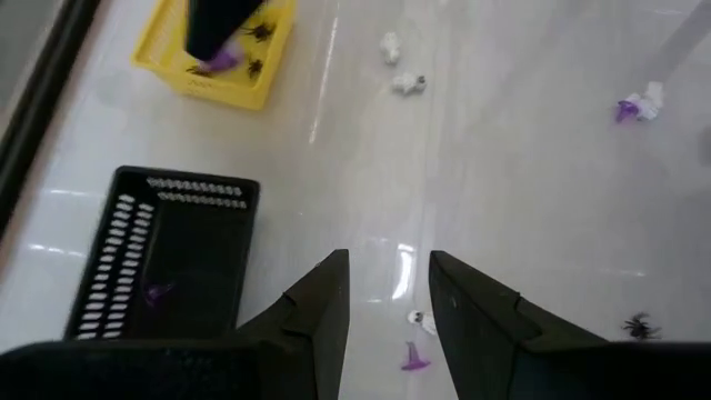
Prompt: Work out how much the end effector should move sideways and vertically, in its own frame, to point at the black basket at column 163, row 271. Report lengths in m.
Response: left by 0.175 / down by 0.102

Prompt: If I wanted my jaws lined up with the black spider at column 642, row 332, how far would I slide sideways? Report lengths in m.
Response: right by 0.248

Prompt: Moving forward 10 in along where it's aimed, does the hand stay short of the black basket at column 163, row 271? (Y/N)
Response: N

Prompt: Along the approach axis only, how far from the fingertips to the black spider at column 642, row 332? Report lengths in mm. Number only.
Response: 169

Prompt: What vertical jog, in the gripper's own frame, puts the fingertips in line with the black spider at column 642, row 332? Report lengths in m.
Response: down by 0.166

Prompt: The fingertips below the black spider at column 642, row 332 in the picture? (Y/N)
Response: N

